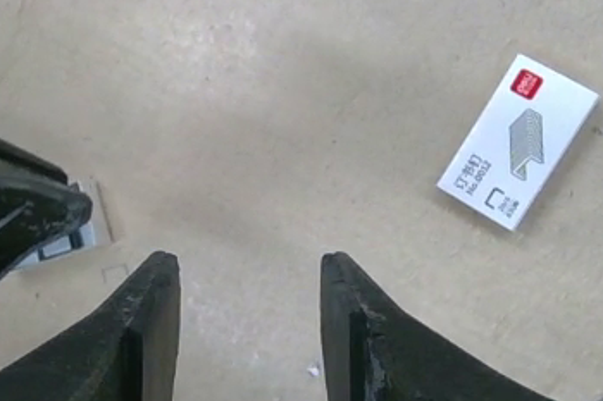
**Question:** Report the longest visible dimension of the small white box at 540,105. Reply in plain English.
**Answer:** The actual length of the small white box at 540,105 is close to 5.3cm.

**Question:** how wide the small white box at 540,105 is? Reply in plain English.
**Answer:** The small white box at 540,105 has a width of 3.0cm.

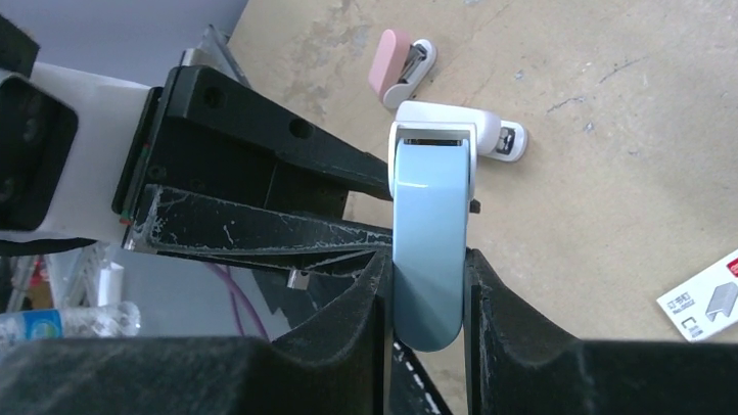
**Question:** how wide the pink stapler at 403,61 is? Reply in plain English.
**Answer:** The pink stapler at 403,61 has a width of 4.5cm.

